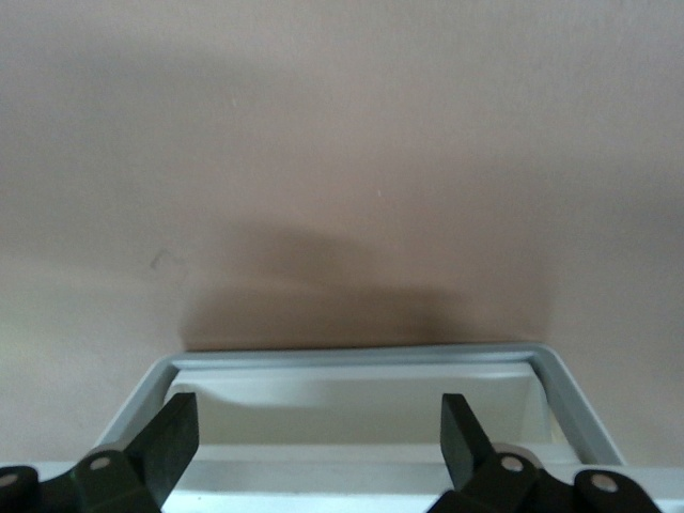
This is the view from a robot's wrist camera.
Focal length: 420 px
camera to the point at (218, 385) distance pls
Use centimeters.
29.5 centimeters.
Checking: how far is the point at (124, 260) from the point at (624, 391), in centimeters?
37.0 centimeters.
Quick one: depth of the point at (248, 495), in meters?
0.158 meters.
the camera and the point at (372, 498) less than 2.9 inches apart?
No.
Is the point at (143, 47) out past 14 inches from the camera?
No.
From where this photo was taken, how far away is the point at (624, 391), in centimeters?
30.0 centimeters.
